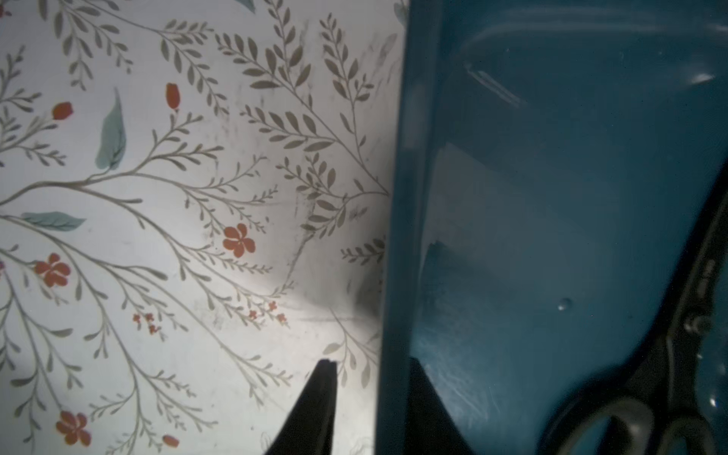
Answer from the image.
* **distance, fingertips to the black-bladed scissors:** 12 centimetres
